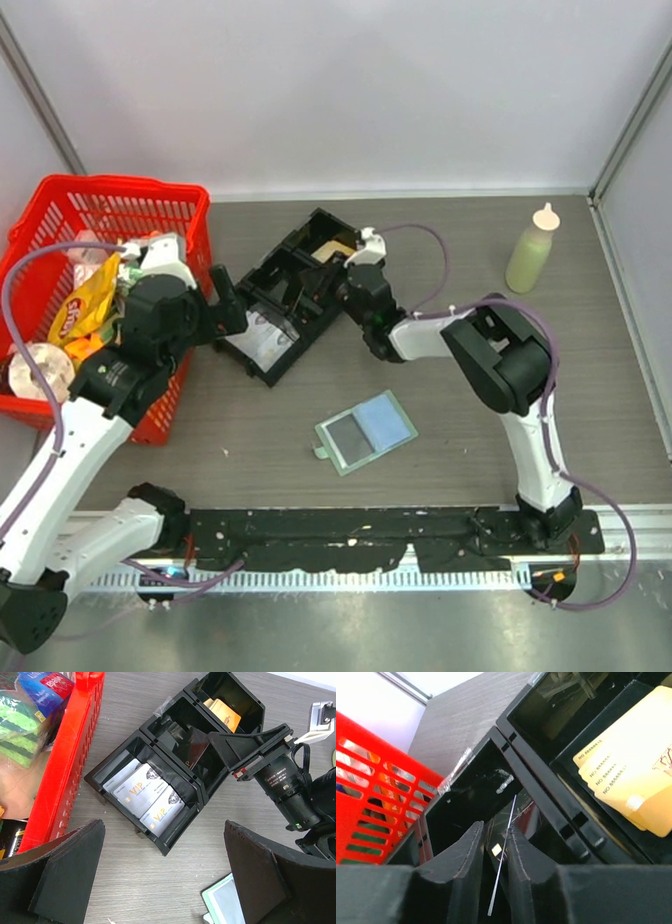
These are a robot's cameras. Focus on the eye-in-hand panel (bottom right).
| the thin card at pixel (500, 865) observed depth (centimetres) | 23.7 |
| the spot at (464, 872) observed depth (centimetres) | 7.5 |
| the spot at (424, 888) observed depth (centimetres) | 4.3 |
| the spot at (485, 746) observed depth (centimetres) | 20.5 |
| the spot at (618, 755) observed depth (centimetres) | 18.0 |
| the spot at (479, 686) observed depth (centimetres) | 42.3 |
